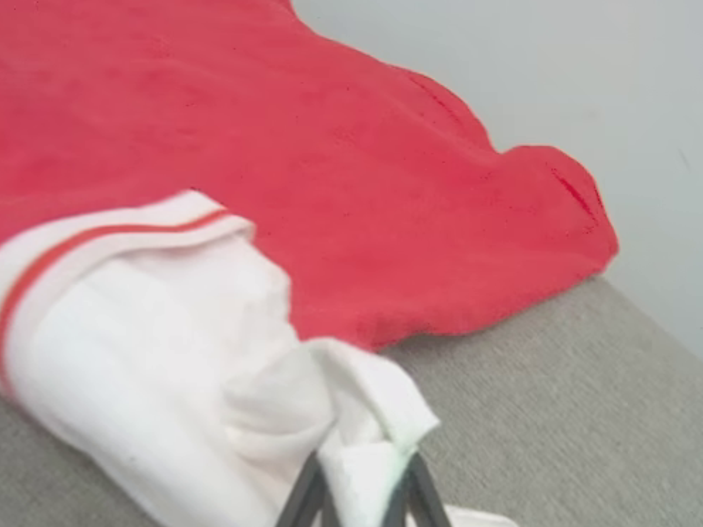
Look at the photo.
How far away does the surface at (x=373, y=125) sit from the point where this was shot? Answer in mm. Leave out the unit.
334
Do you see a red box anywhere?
no
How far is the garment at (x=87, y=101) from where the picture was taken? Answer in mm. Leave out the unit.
268
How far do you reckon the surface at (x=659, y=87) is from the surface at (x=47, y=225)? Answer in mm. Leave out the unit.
462
